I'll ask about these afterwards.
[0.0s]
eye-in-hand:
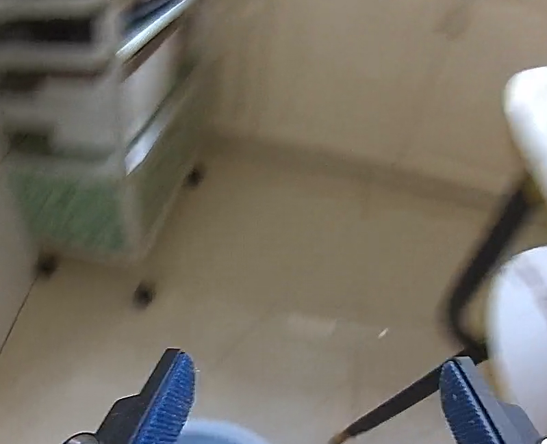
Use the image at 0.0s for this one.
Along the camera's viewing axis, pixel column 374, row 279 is 1194 millimetres out.
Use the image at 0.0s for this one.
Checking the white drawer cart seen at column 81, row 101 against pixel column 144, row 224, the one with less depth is the white drawer cart seen at column 81, row 101.
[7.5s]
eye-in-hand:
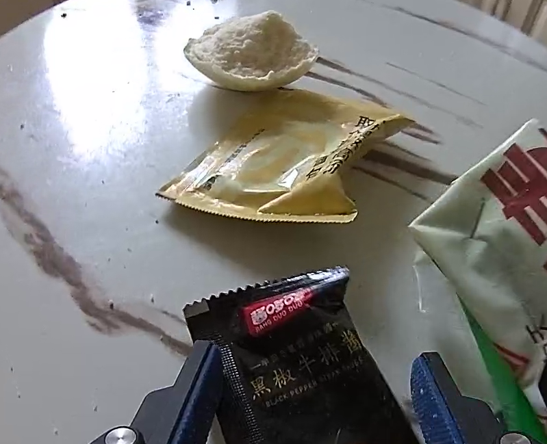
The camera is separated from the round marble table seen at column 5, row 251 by 220 millimetres.
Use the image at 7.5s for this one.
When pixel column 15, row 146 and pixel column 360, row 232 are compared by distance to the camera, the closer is pixel column 360, row 232.
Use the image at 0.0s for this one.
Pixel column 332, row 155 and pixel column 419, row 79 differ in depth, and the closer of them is pixel column 419, row 79.
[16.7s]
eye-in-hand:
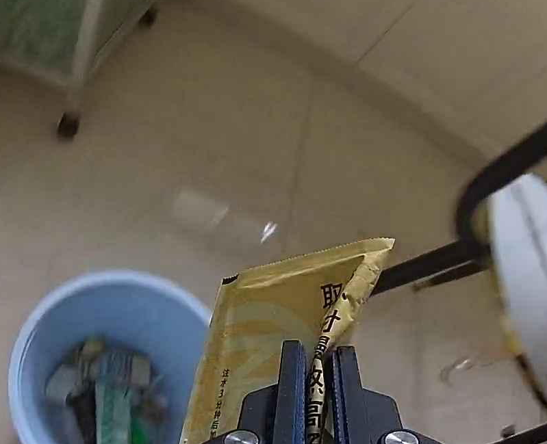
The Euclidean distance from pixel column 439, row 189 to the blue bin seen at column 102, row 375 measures 1135 millimetres.
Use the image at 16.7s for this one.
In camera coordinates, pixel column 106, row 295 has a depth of 568 millimetres.
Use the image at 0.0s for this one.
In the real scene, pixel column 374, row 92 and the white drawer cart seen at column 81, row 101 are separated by 797 millimetres, point to point.
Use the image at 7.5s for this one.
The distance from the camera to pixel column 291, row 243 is 228 millimetres.
